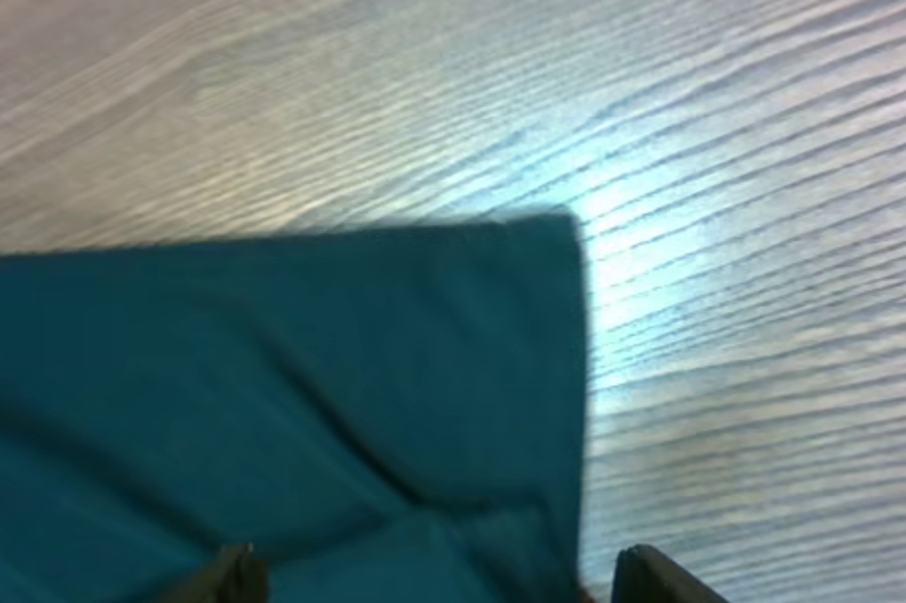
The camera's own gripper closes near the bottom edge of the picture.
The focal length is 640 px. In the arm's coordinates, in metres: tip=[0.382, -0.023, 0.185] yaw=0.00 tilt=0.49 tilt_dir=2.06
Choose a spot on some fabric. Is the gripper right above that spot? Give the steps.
Fabric: at (97, 414)
Going straight down, the gripper lands at: (547, 420)
Gap right in the picture ≈ -0.243 m
Gap up in the picture ≈ -0.006 m
Picture right, in the arm's axes = (cos(yaw), sin(yaw)) = (cos(0.00), sin(0.00)) = (1.000, 0.000)
Picture up, in the arm's axes = (-sin(yaw), cos(yaw)) = (0.000, 1.000)
Move = gap right * picture right + gap up * picture up = -0.243 * (1.000, 0.000) + (-0.006) * (0.000, 1.000) = (-0.243, -0.006) m
Goal = tip + move = (0.382, -0.023) + (-0.243, -0.006) = (0.139, -0.029) m
Length of the move = sqrt((-0.243)^2 + (-0.006)^2) = 0.243 m
Lined up (within 0.02 m)? 0.243 >= 0.02, so no
